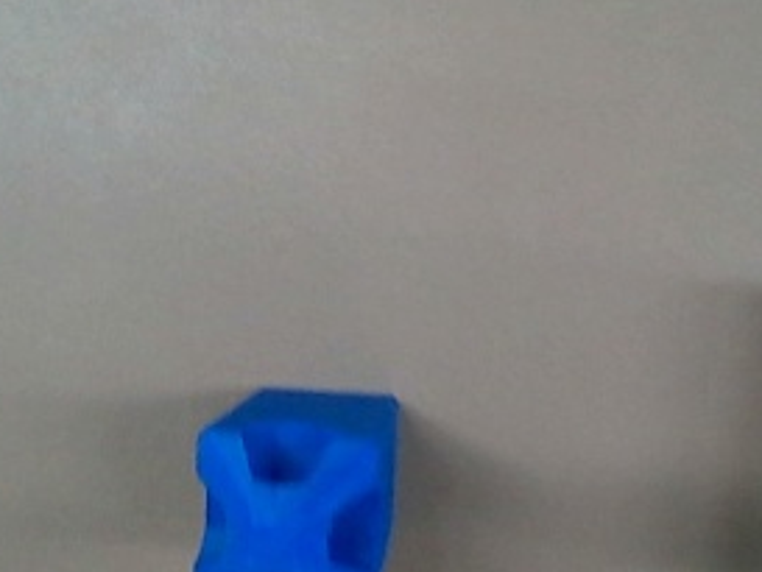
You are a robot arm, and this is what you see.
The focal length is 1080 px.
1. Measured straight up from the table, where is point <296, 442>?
Its height is 68 millimetres.
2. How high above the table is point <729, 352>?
It's 0 millimetres up.
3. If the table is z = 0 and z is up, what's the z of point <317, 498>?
It's 79 millimetres up.
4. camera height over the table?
It's 334 millimetres up.
